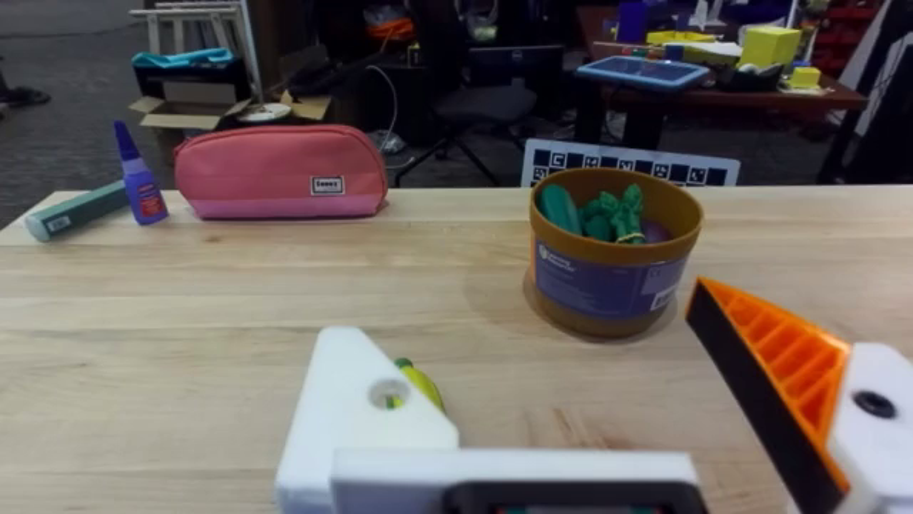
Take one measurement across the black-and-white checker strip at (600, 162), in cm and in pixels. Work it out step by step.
Physical size ≈ 64.9 cm
Edges: (524, 162), (739, 162)
Apparent size = 739 - 524 = 215 px
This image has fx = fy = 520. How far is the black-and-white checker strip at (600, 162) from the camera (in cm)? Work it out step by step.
Depth = focal length * physical size / apparent size = 520 * 64.9 / 215 = 157.0 cm
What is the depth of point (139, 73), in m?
3.411
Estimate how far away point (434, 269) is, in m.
0.524
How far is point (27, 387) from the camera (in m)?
0.388
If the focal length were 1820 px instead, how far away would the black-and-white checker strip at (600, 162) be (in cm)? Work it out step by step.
Depth = focal length * physical size / apparent size = 1820 * 64.9 / 215 = 549.4 cm
